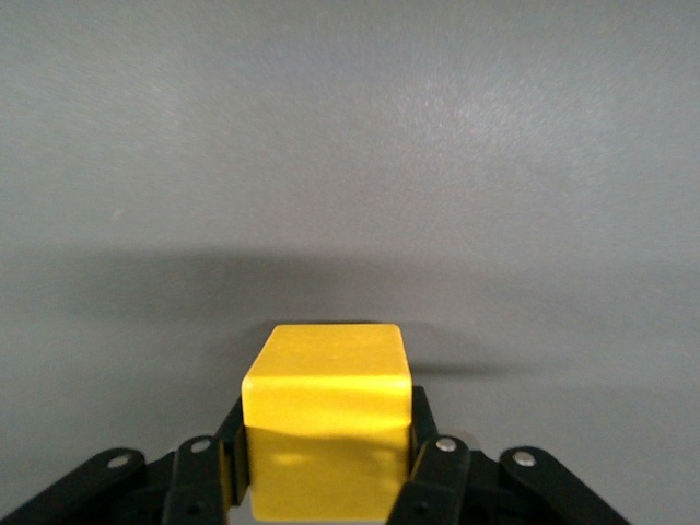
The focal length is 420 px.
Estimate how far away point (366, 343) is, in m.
0.150
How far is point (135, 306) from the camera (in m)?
0.187
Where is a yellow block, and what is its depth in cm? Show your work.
Pixel: (326, 387)
Opposite edges: (245, 422), (409, 422)
Span in the image = 409 - 245 = 164 px
Actual span ≈ 4.8 cm
Depth = focal length * actual span / span in the image = 420 * 4.8 / 164 = 12.3 cm
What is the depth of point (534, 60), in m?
0.169
